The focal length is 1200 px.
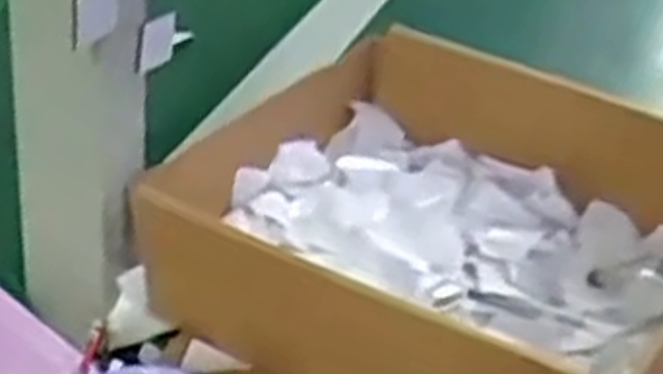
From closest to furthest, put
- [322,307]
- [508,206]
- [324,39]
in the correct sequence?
[322,307] → [508,206] → [324,39]

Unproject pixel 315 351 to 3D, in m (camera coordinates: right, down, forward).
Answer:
(-0.006, 0.064, 0.467)

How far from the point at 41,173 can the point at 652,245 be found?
0.29 metres

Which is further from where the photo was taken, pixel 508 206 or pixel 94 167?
pixel 508 206

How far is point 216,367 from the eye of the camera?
0.50 metres

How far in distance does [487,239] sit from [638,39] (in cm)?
64.0

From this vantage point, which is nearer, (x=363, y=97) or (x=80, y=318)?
(x=80, y=318)

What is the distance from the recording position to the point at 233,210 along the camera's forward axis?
1.796 ft

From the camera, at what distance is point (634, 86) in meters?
1.20

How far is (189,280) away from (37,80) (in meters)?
0.10

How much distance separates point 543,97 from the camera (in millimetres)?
603

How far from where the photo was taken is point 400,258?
0.54 m

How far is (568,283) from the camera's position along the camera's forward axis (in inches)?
21.82

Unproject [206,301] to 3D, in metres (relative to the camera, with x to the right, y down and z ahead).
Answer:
(-0.051, 0.047, 0.489)

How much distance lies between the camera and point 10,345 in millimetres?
466

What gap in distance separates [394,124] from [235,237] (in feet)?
0.61

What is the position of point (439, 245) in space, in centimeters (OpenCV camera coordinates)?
(4.9, 2.7, 56.2)

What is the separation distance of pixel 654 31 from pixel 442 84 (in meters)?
0.57

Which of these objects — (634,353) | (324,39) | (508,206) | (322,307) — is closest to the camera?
(322,307)

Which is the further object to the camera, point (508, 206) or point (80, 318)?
point (508, 206)

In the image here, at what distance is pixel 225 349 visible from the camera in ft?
1.64

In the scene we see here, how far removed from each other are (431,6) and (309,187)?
1.973ft

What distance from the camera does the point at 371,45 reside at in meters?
0.62
